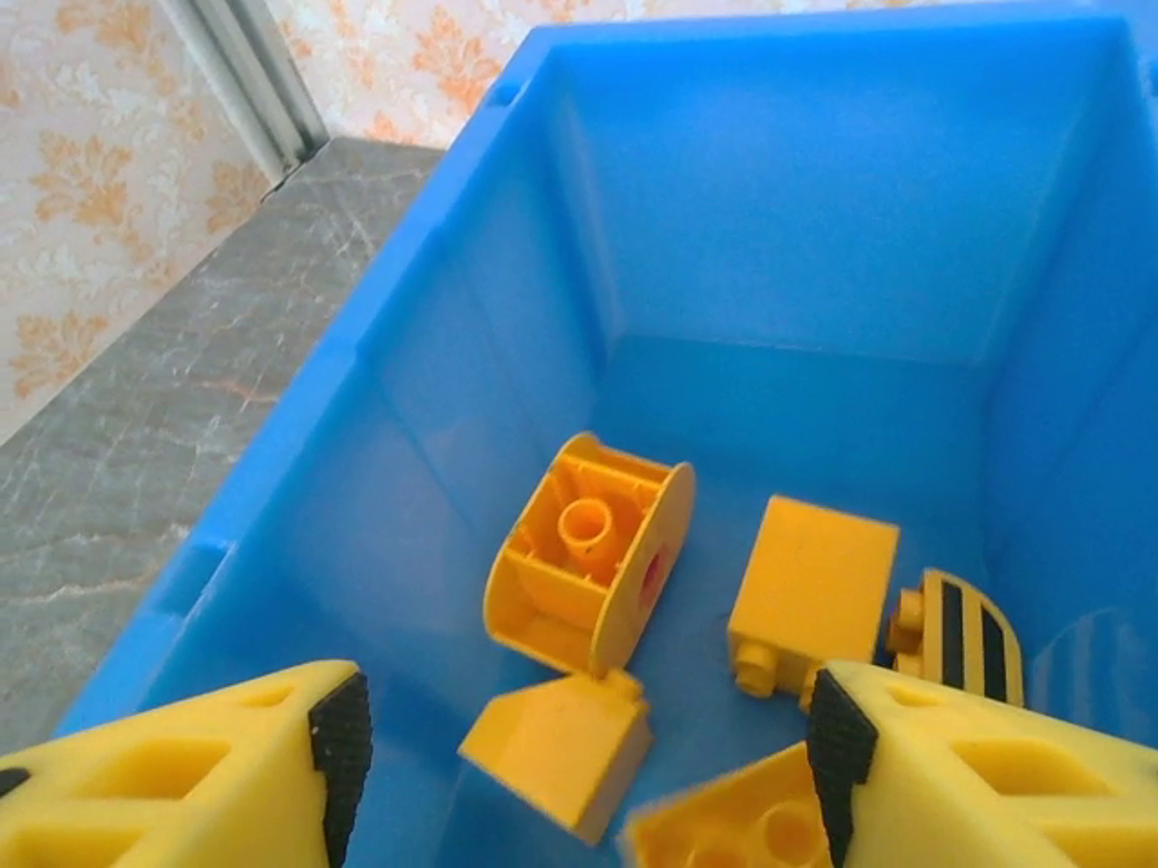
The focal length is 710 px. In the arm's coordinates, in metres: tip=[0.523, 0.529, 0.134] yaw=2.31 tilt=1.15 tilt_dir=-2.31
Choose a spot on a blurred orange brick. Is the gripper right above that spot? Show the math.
Blurred orange brick: at (742, 832)
Going straight down, the gripper lands at: (655, 804)
Offset right in the picture ≈ 0.017 m
Offset up in the picture ≈ -0.005 m
Picture right, in the arm's axes = (cos(yaw), sin(yaw)) = (cos(2.31), sin(2.31)) = (-0.674, 0.739)
Picture up, in the arm's axes = (-sin(yaw), cos(yaw)) = (-0.739, -0.674)
Move = offset right × picture right + offset up × picture up = 0.017 × (-0.674, 0.739) + (-0.005) × (-0.739, -0.674) = (-0.008, 0.016) m
New position = tip + move = (0.523, 0.529) + (-0.008, 0.016) = (0.515, 0.545) m
Distance to move = √((-0.008)² + 0.016²) = 0.018 m
Lined up (within 0.02 m)? 0.018 < 0.02, so yes
